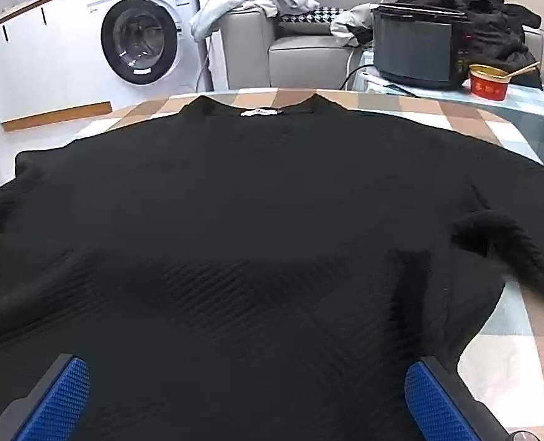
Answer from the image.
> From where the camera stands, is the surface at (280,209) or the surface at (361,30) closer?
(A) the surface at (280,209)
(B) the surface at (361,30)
A
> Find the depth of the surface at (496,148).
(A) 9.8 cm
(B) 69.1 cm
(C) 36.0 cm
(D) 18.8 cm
C
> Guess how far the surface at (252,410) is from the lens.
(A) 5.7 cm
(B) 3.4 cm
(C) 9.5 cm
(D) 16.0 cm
D
